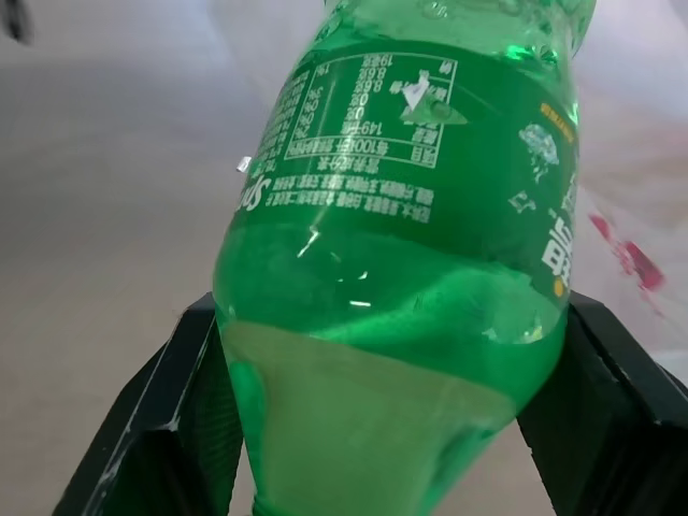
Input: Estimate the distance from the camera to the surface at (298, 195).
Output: 60 millimeters.
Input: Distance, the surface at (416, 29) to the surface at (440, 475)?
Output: 69 millimeters.
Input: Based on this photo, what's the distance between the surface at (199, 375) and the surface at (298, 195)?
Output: 30 millimeters.
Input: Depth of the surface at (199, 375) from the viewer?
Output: 62 millimeters.
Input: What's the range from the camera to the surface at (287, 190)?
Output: 61 millimeters.
